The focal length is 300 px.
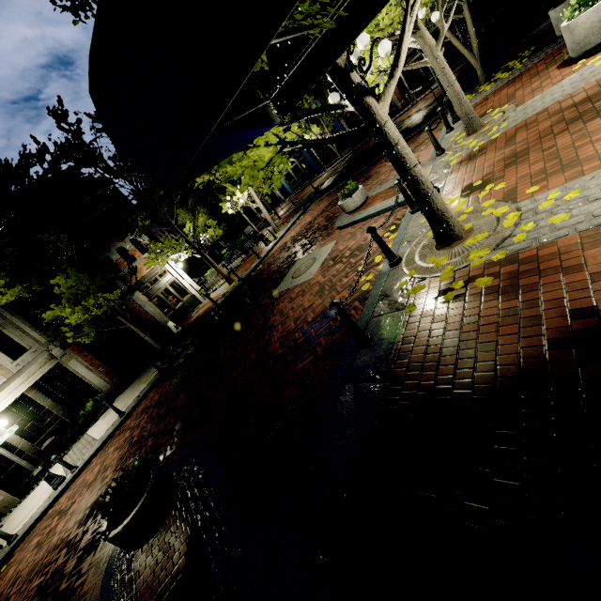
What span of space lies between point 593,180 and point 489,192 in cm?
166

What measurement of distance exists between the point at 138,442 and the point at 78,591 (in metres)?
3.54

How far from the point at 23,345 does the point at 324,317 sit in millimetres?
14168

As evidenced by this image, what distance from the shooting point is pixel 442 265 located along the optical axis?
4.58 m

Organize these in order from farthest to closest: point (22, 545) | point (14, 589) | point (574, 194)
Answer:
point (22, 545) → point (14, 589) → point (574, 194)

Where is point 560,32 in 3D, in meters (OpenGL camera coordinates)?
(8.04, 8.30, -9.30)

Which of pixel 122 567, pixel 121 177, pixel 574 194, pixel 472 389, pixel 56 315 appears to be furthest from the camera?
pixel 121 177

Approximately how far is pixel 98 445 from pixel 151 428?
3.58 m

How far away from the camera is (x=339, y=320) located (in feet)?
19.0

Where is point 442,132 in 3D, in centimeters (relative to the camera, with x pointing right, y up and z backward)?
(500, 589, -1056)

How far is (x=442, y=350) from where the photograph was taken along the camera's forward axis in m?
3.40

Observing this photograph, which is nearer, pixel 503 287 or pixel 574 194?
pixel 503 287

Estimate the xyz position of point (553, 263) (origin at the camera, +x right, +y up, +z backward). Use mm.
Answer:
(2757, 404, -3273)

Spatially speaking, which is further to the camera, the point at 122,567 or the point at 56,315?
the point at 56,315

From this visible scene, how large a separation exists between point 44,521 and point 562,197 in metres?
14.0

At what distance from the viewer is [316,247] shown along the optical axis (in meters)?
11.0

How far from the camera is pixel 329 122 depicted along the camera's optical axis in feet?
94.4

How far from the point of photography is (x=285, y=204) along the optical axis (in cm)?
3566

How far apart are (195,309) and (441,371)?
691 inches

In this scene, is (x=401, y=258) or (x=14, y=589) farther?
(x=14, y=589)

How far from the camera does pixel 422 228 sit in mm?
6020

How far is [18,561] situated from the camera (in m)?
7.66

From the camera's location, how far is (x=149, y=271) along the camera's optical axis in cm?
1719
